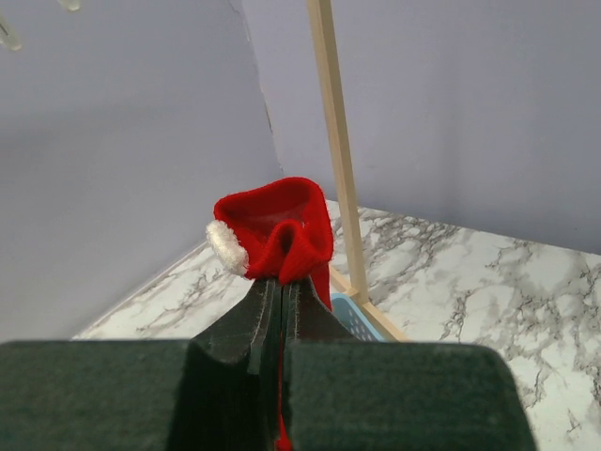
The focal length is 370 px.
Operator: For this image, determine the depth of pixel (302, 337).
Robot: It's 3.1 inches away.
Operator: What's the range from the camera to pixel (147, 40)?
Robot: Somewhere near 23.9 inches.
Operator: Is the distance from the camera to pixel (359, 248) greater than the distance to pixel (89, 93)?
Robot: no
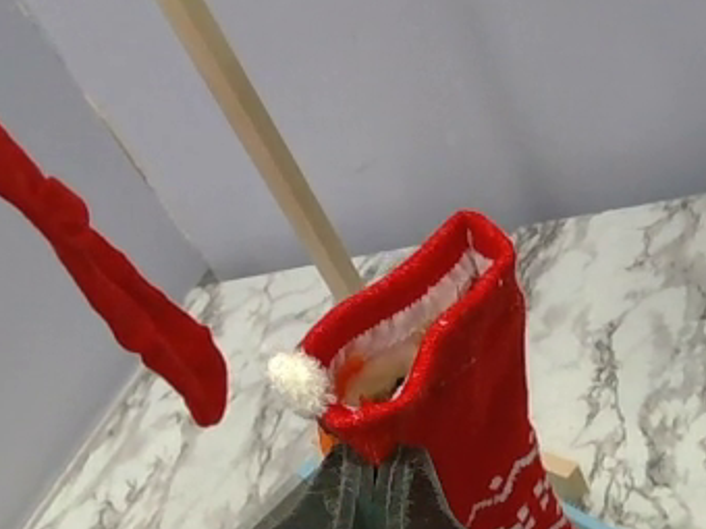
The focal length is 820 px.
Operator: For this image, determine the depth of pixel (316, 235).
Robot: It's 19.6 inches away.
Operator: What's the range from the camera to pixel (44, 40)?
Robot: Somewhere near 34.3 inches.
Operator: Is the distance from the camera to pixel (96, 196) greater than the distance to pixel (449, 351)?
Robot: yes
